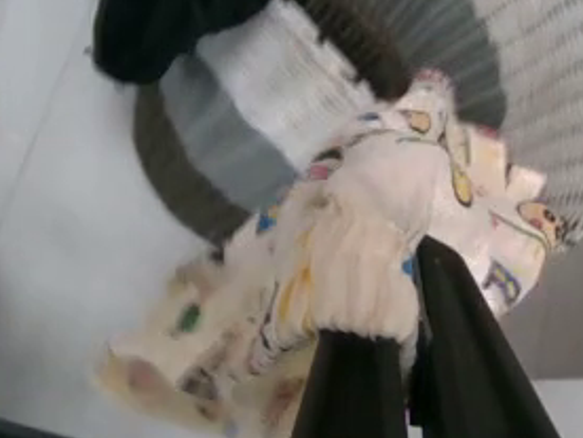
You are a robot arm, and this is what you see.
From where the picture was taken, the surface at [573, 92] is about 0.664 metres away.
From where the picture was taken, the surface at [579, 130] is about 0.647 metres away.
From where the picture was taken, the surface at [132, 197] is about 0.901 metres away.
